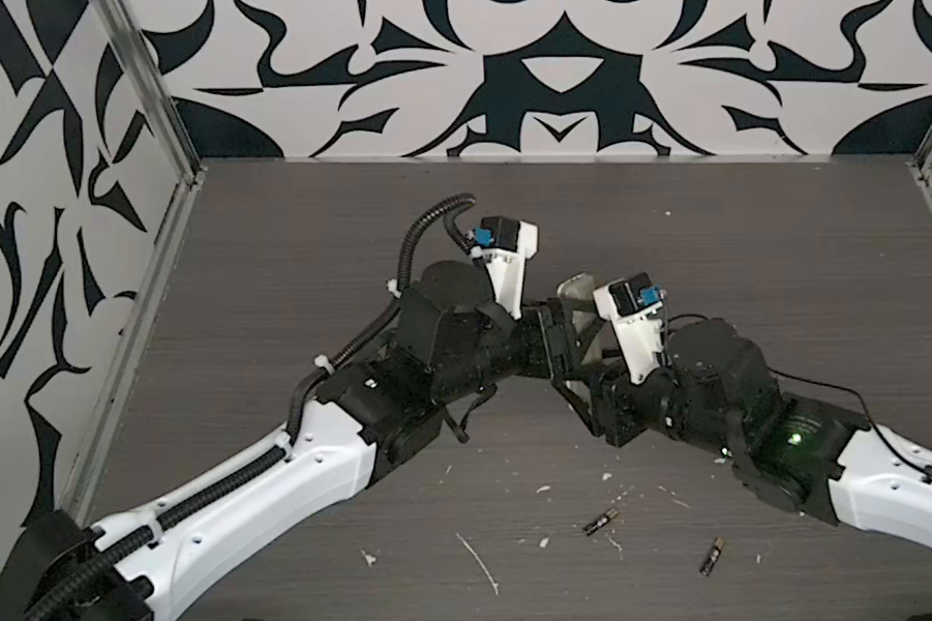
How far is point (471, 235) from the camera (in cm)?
68.8
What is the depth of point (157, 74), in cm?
113.6
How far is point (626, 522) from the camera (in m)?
0.88
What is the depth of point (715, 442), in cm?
64.0
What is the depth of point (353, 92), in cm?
117.4
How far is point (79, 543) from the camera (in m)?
0.43
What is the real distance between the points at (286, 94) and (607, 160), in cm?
50.9
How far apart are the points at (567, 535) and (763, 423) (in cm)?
34.2
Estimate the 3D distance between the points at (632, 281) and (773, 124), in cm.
65.5
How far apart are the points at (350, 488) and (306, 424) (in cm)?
5.7
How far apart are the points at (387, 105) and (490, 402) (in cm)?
62.2
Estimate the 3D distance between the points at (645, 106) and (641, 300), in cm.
57.8
